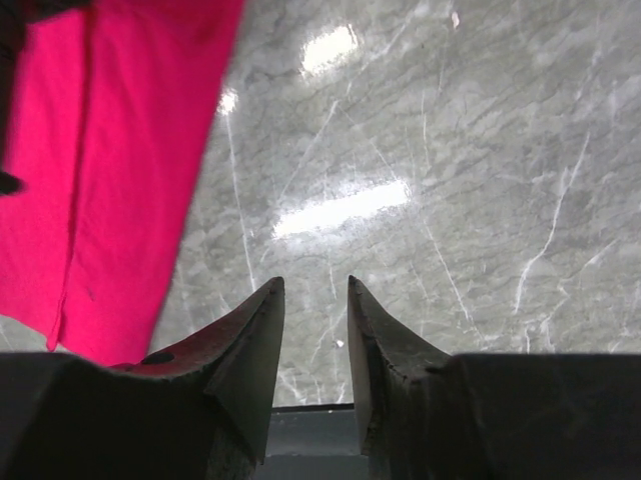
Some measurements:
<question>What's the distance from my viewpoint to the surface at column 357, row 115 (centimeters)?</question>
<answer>25.9 centimeters</answer>
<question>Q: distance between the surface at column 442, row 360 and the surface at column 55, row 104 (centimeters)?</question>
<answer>37.4 centimeters</answer>
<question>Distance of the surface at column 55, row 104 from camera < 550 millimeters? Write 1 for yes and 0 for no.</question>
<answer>1</answer>
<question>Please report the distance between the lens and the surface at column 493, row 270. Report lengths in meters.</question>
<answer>0.279 meters</answer>
